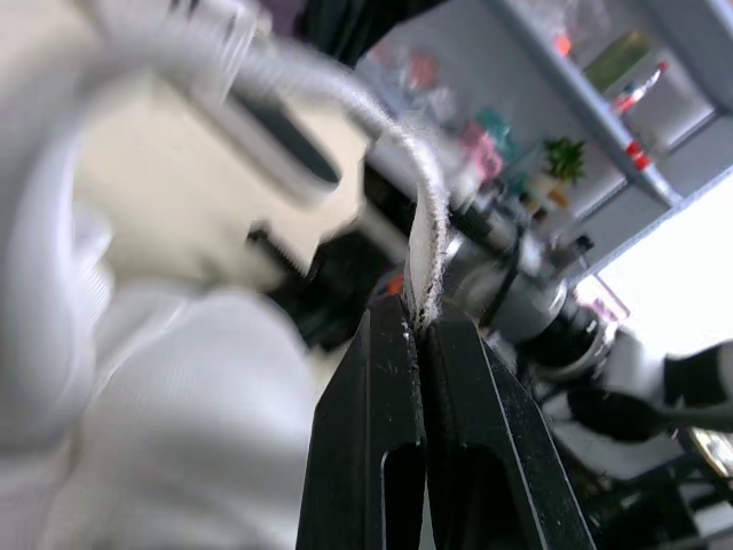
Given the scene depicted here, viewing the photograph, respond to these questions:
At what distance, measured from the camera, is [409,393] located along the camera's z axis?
62 millimetres

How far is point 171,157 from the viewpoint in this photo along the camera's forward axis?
11.53 inches

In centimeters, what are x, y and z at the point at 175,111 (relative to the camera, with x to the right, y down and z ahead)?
(-14.5, -12.4, 33.9)

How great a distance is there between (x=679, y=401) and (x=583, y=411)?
0.207 ft

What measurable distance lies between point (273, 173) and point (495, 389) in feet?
1.119

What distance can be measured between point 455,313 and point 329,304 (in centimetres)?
16.2

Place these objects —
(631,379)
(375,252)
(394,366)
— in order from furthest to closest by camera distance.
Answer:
(631,379) > (375,252) > (394,366)

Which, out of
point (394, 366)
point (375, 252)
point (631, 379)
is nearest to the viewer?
point (394, 366)

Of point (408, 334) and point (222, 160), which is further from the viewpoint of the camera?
point (222, 160)

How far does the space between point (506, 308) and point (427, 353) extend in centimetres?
20.7

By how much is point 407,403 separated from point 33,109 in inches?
3.13

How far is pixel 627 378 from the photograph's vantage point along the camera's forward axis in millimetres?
318

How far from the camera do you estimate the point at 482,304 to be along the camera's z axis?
0.261 m

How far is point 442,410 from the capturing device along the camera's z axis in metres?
0.062

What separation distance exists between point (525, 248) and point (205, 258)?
0.178 m

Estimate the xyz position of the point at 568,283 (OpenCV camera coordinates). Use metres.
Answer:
(0.125, 0.005, 0.280)

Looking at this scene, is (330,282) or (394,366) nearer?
(394,366)

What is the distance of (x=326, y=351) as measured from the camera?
242mm

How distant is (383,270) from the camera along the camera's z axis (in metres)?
0.229

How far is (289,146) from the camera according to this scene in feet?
1.251

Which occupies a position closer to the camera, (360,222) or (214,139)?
(360,222)

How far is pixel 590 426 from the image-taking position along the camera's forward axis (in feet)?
1.107

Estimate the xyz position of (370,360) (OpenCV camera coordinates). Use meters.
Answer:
(0.000, 0.013, 0.067)
